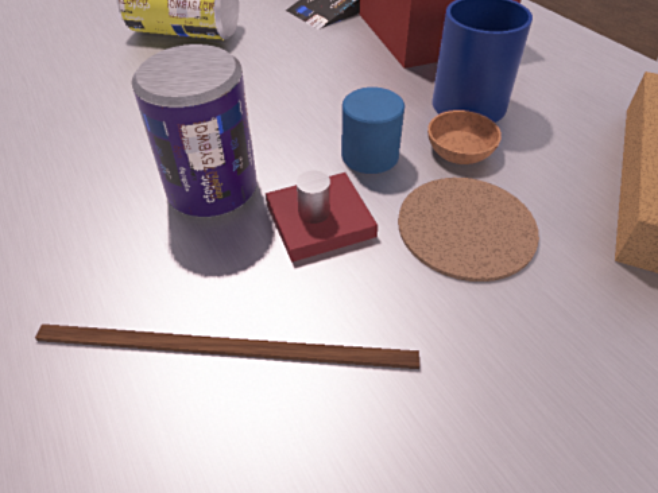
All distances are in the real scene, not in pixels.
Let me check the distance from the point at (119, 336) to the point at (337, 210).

About 6.7 inches

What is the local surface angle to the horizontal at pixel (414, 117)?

About 0 deg

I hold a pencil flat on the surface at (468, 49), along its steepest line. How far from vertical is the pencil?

About 0 deg

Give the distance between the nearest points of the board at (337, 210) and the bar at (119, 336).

About 2.5 inches

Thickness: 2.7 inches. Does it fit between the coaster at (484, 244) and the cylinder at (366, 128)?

No

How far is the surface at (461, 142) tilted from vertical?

About 90 deg

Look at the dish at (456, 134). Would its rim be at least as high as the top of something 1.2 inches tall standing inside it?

No

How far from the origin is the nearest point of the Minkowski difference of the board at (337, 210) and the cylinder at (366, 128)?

About 0.6 inches

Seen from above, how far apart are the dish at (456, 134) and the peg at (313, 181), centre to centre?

About 6.0 inches

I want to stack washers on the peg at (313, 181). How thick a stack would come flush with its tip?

About 1.2 inches

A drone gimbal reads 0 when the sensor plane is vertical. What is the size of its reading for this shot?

About 50 deg

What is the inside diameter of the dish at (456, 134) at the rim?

About 2.2 inches

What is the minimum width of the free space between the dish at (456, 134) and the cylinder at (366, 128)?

About 1.0 inches

